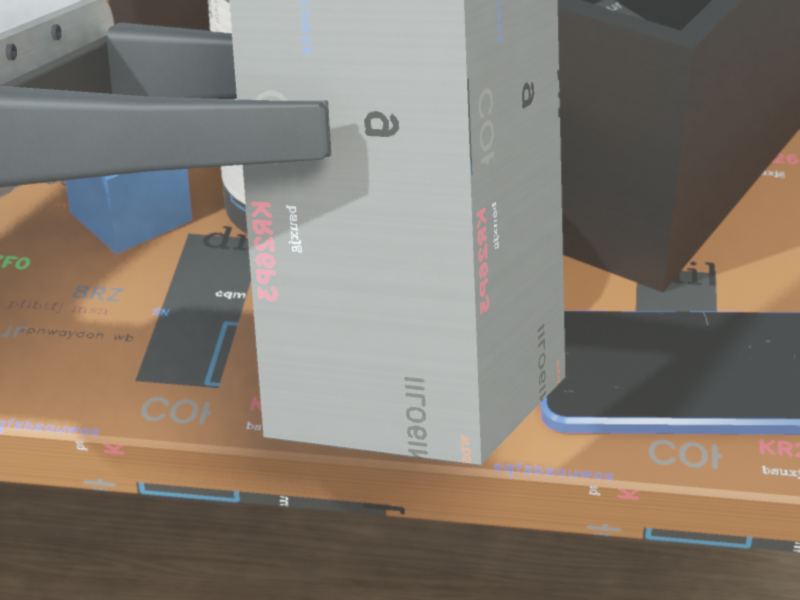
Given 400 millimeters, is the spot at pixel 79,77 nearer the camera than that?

No.

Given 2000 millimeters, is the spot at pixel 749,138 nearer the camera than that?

Yes.

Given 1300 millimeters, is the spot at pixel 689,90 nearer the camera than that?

Yes.

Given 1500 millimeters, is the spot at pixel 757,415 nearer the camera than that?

Yes.

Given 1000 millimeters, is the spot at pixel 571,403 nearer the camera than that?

Yes.

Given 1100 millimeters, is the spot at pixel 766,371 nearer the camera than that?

Yes.

